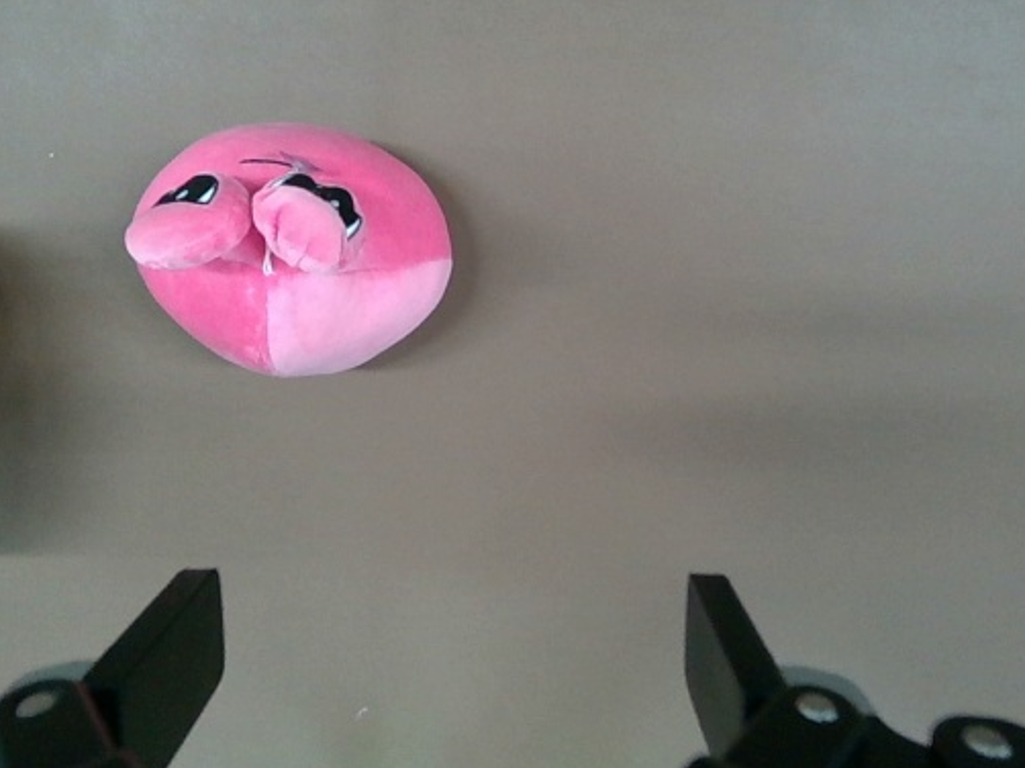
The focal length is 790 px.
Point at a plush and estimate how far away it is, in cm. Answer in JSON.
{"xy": [290, 242], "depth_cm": 36.9}
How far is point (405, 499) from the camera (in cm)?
59.9
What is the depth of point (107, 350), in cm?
57.2
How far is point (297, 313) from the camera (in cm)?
42.2
